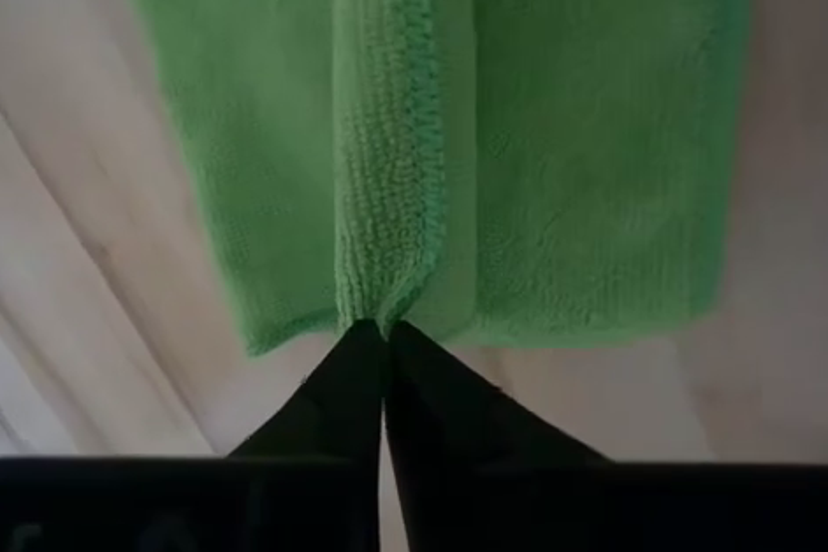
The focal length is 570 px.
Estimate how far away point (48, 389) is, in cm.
27.8
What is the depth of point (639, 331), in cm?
14.6
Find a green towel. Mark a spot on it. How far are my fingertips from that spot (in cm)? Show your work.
Where the fingertips would meet: pixel (391, 353), depth ≈ 11.0 cm
Green towel: pixel (452, 94), depth ≈ 12.9 cm
Ahead = object depth - fingertip depth = 12.9 - 11.0 = 1.9 cm
Right of the fingertips ≈ 1.6 cm
Down from the fingertips ≈ -5.5 cm
Distance = √(ahead² + right² + down²) = √(1.9² + 1.6² + (-5.5)²) = 6.0 cm
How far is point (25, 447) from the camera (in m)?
0.313
